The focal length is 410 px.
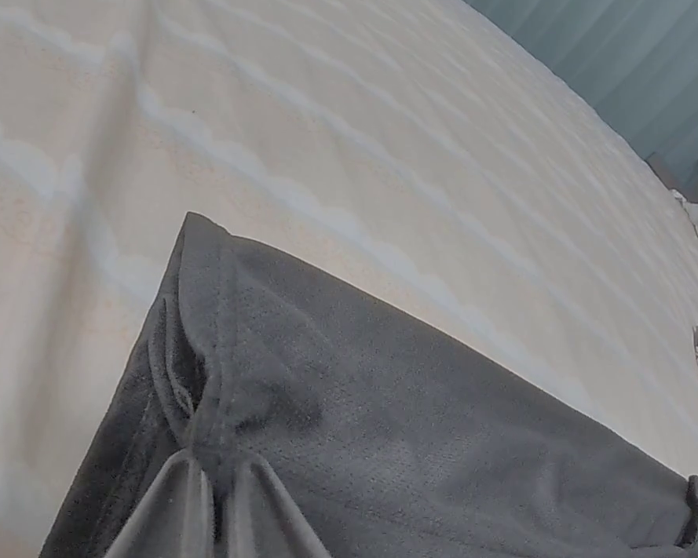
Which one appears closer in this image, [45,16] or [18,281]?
[18,281]

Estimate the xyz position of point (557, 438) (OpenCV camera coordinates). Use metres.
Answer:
(0.106, 0.077, 0.196)

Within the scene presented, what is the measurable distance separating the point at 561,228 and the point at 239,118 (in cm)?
30.1

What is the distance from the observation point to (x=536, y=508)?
168 mm

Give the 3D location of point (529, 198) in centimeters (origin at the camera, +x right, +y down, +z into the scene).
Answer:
(15.7, -6.5, 35.0)

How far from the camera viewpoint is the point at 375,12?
1.406 feet

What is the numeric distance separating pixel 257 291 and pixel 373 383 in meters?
0.052

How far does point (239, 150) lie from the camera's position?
0.574ft

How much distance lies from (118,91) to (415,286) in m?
0.161

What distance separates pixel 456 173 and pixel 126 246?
0.234 meters

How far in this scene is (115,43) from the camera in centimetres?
15.1

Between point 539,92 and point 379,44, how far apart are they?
0.487m

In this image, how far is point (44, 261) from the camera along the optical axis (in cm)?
9.7

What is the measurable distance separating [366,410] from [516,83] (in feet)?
2.128

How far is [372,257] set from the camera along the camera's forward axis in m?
0.189

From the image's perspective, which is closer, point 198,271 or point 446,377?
point 198,271

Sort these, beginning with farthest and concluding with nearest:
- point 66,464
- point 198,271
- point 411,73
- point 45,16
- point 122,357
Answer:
point 411,73
point 45,16
point 198,271
point 122,357
point 66,464

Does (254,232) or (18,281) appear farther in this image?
(254,232)

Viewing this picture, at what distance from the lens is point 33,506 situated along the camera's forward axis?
2.78 inches

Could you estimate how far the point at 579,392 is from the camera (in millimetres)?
245

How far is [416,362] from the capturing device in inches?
6.39

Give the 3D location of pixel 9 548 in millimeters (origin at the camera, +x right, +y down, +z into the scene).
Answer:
(-72, 67, 62)

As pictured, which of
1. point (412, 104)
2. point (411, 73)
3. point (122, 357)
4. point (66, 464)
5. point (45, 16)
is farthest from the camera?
point (411, 73)
